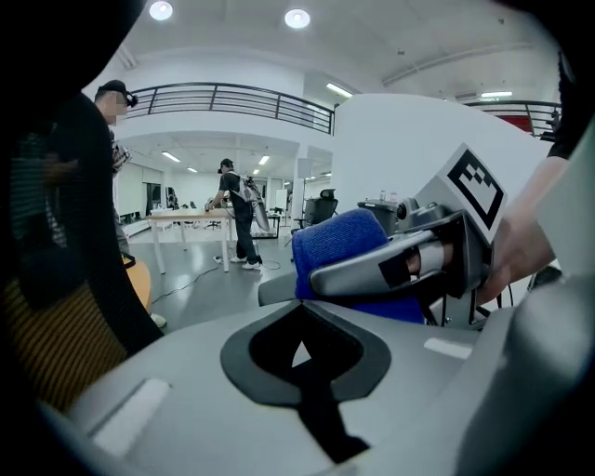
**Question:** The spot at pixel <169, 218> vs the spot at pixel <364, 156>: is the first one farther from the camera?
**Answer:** No.

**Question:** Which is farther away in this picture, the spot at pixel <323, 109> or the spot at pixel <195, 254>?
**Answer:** The spot at pixel <323, 109>.

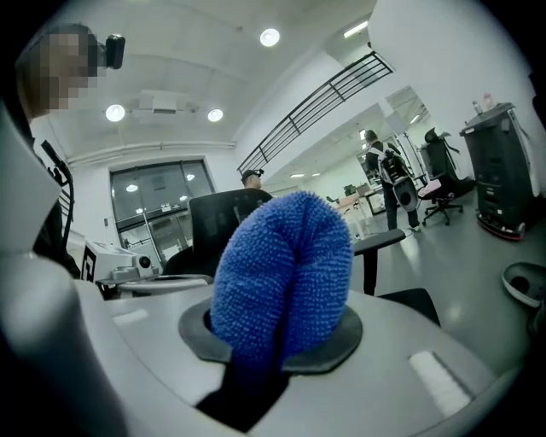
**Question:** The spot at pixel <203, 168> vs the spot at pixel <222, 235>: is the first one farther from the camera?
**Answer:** Yes.

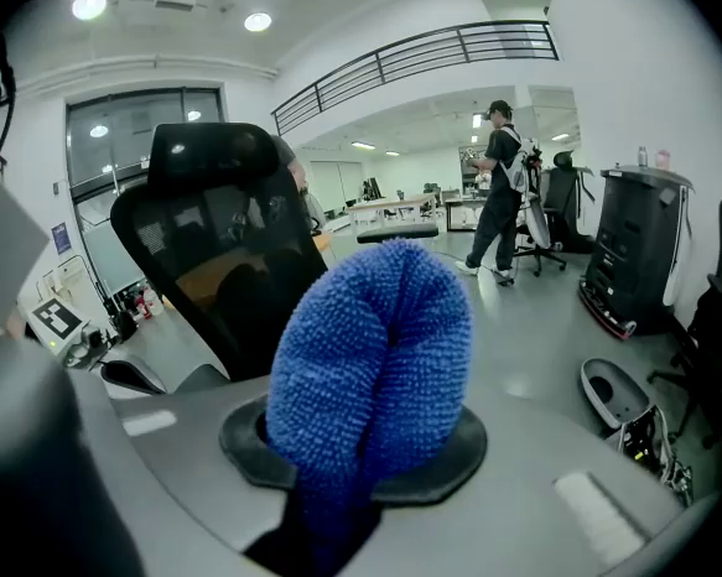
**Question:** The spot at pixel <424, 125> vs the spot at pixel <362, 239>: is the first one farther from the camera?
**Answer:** Yes.

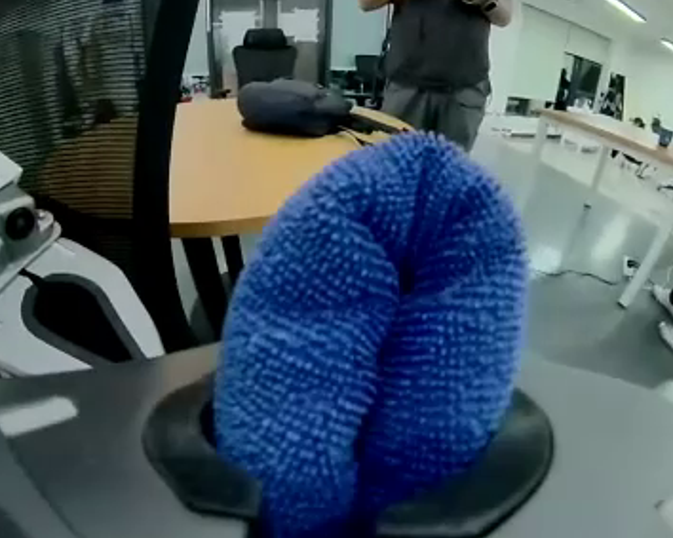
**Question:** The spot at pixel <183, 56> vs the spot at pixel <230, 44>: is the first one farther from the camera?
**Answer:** No.

